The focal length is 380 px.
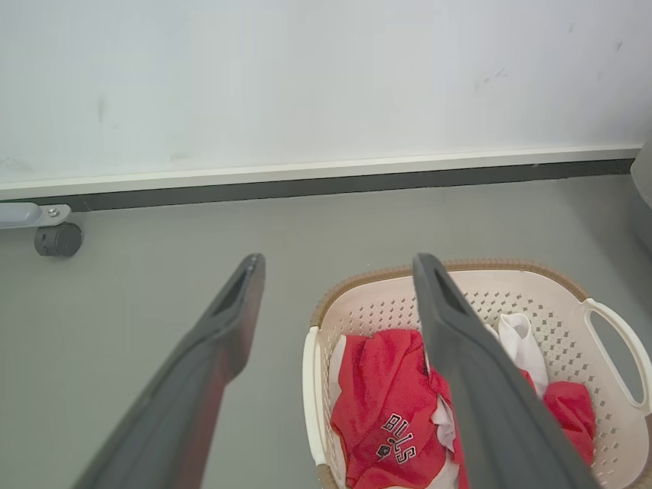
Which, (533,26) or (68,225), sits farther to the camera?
(68,225)

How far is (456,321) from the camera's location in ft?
0.268

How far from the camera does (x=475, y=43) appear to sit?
515 mm

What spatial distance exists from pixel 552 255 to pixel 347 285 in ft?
1.336

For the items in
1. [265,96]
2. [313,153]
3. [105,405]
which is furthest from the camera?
[313,153]

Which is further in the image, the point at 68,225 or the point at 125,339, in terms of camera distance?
the point at 68,225

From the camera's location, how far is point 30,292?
55.3 cm

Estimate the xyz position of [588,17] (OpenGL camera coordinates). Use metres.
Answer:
(0.366, 0.318, -0.499)

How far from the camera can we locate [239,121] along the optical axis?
57.0 cm

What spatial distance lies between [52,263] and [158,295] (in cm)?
19.6

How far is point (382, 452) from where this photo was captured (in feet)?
1.237

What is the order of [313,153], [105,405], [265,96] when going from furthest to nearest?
[313,153] > [265,96] > [105,405]

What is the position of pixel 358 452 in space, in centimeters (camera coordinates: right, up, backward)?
(3.4, -22.1, -38.4)

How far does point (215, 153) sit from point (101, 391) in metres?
0.379

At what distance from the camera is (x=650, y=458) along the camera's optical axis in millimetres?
281

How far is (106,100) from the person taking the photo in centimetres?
52.5

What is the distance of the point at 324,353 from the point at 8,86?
55.0 cm

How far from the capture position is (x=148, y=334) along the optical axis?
1.679ft

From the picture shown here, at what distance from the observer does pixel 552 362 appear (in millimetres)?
429

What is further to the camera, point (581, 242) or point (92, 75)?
point (581, 242)

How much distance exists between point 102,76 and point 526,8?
0.577 meters

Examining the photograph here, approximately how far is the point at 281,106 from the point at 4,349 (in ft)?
1.691

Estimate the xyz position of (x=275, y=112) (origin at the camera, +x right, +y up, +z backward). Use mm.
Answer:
(-77, 199, -563)
